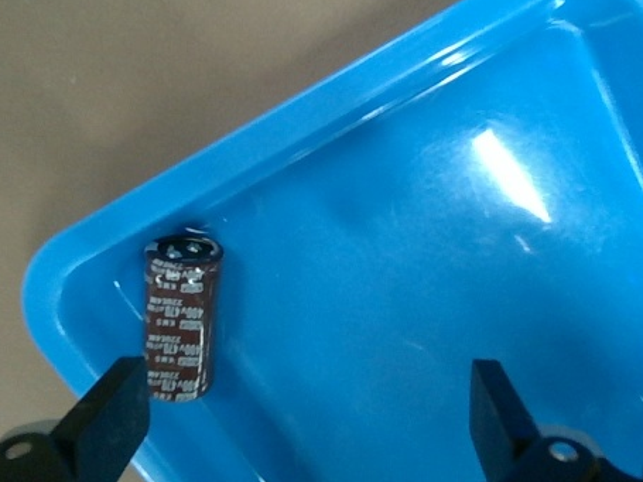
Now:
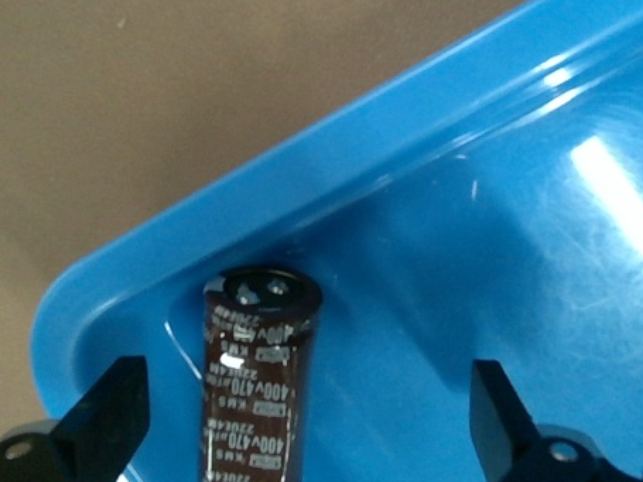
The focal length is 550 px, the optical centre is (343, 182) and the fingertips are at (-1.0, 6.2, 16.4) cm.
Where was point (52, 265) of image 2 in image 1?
[36, 237]
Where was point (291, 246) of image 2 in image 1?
[202, 223]
